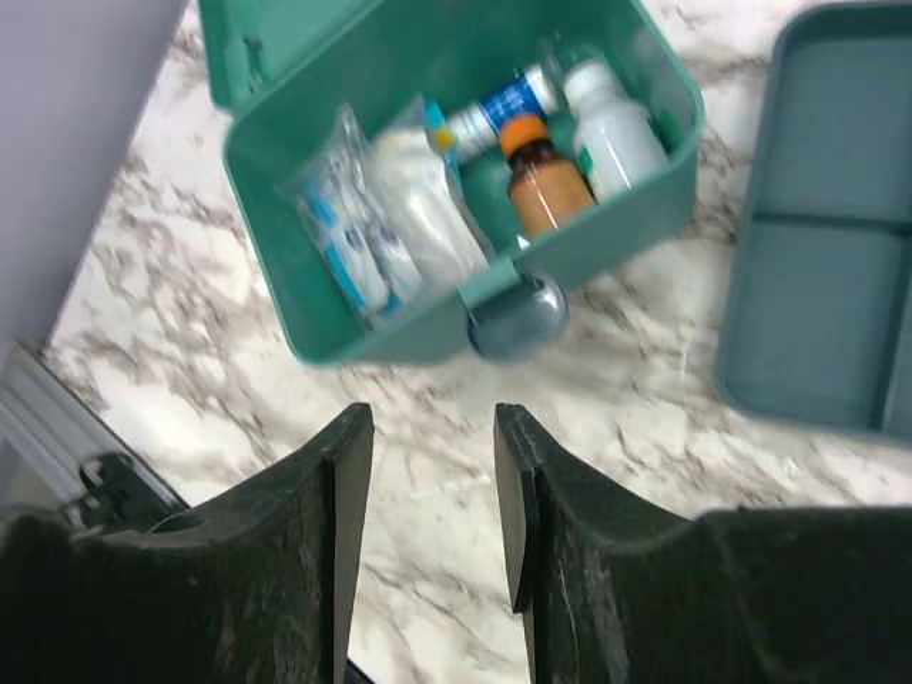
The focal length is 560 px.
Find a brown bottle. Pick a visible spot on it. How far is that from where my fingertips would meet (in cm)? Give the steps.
Where the fingertips would meet: at (432, 413), depth ≈ 14.9 cm
Brown bottle: at (549, 191), depth ≈ 31.7 cm
Forward = object depth - fingertip depth = 31.7 - 14.9 = 16.8 cm
Right of the fingertips ≈ 5.8 cm
Down from the fingertips ≈ -10.5 cm
Straight-line distance = sqrt(forward^2 + right^2 + down^2) = sqrt(16.8^2 + 5.8^2 + (-10.5)^2) = 20.6 cm
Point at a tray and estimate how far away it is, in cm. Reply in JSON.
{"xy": [815, 345], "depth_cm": 29.6}
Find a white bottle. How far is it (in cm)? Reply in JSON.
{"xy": [616, 143], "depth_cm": 30.2}
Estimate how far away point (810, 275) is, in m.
0.299
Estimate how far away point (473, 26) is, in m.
0.315
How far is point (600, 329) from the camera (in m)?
0.344
